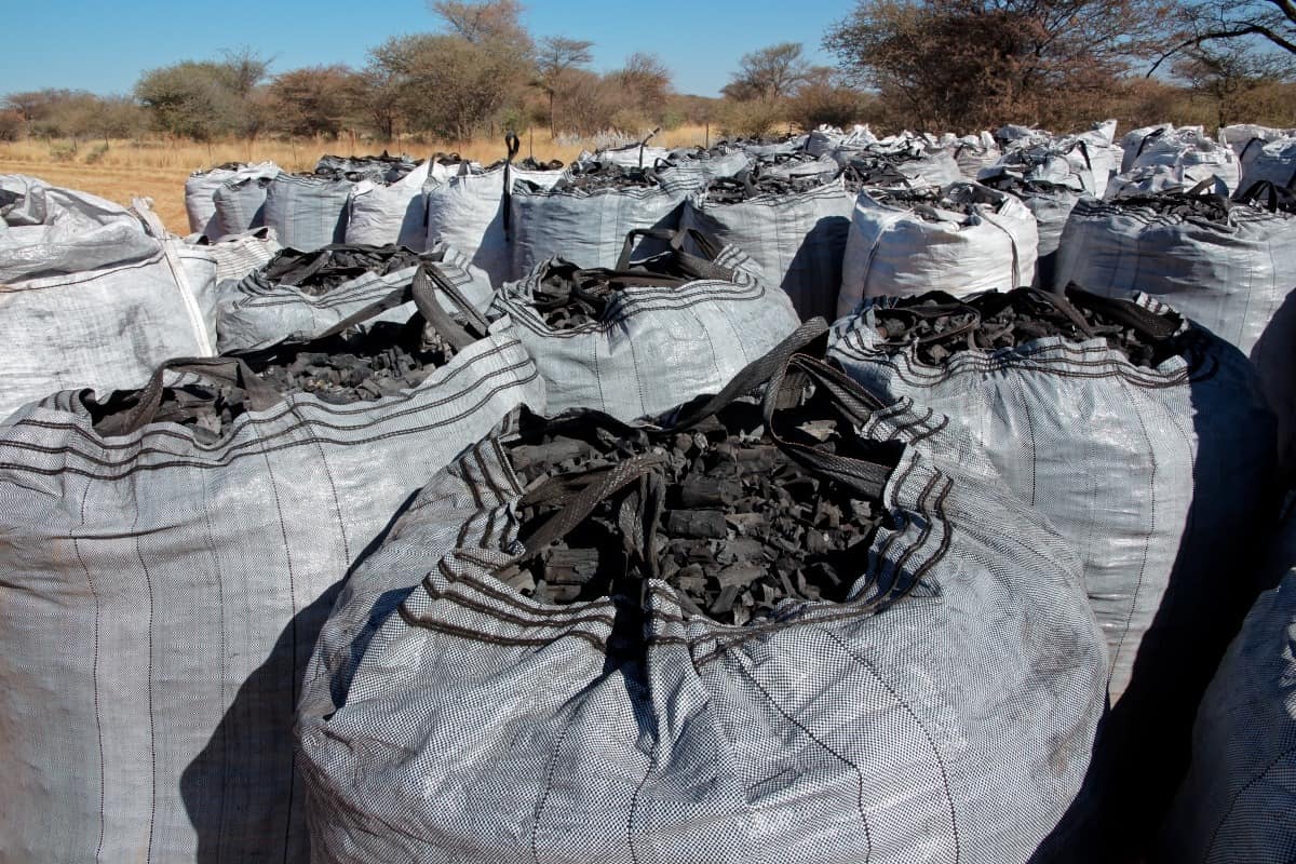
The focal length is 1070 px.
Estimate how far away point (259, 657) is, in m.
2.268
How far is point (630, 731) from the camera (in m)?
1.656
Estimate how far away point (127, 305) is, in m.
2.895
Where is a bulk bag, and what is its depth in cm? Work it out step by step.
Pixel: (644, 324)
Endpoints: (488, 316), (795, 311)
Span in the image = sqrt((795 - 488)**2 + (316 - 311)**2) = 307 px
Actual span ~ 87.8 cm
Distance from the camera = focal length * actual span / span in the image = 1070 * 87.8 / 307 = 306.0 cm
